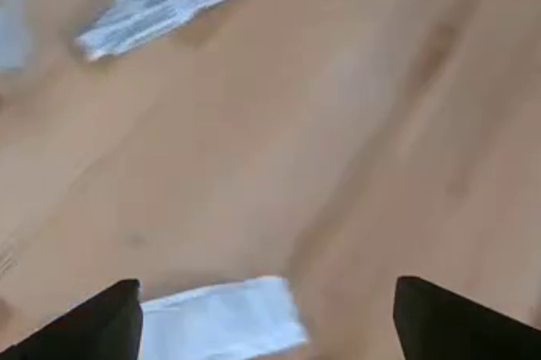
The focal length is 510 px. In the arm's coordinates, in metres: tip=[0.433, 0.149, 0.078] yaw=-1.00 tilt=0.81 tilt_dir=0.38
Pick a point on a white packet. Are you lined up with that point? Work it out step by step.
White packet: at (214, 327)
Spot straight below the gripper: (215, 353)
Gap right in the picture ≈ 0.000 m
Gap up in the picture ≈ 0.009 m
Picture right, in the arm's axes = (cos(yaw), sin(yaw)) = (cos(-1.00), sin(-1.00)) = (0.540, -0.841)
Picture up, in the arm's axes = (-sin(yaw), cos(yaw)) = (0.841, 0.540)
Move = gap right · picture right + gap up · picture up = 0.000 · (0.540, -0.841) + 0.009 · (0.841, 0.540) = (0.008, 0.005) m
Goal = tip + move = (0.433, 0.149) + (0.008, 0.005) = (0.441, 0.154) m
Distance to move = √(0.008² + 0.005²) = 0.009 m
Lined up (within 0.02 m)? 0.009 < 0.02, so yes
